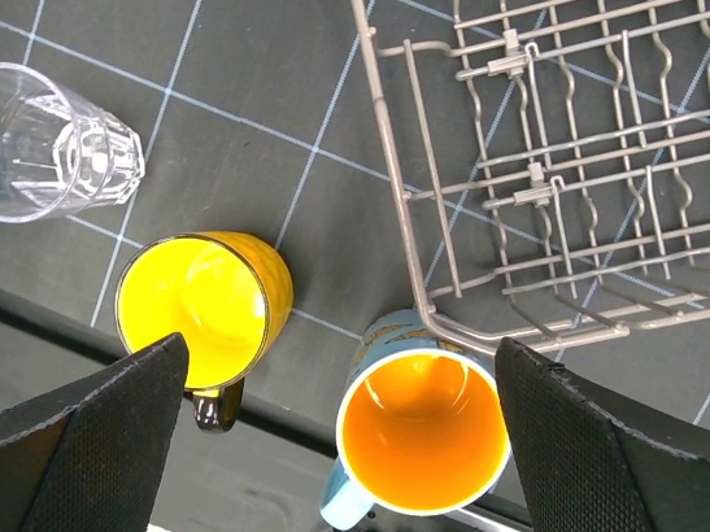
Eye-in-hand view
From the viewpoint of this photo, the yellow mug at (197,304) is 34.5 centimetres away.
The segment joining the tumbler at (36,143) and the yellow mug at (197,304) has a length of 15.0 centimetres.
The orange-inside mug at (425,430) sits 32.7 centimetres from the camera.
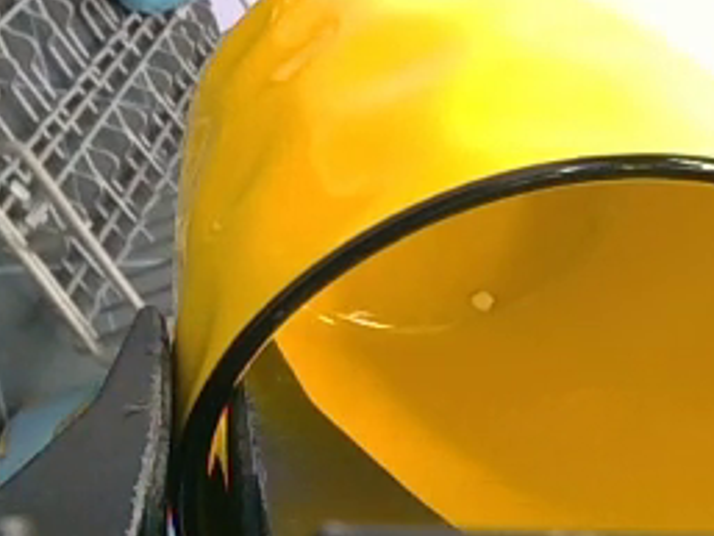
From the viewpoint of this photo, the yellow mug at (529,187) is 10.6 centimetres away.
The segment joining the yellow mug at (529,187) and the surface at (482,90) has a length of 1.7 centimetres.
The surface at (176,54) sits 76.4 centimetres from the camera.
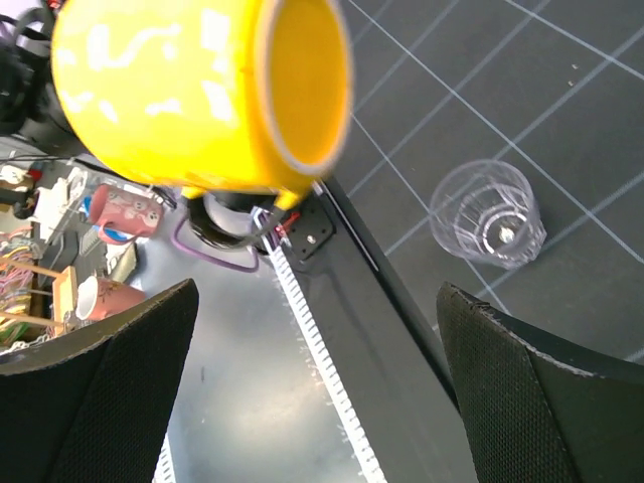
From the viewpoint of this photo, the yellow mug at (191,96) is 12.6 centimetres away.
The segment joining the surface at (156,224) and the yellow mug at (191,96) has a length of 78.2 centimetres.
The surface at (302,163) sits 15.1 centimetres from the camera.
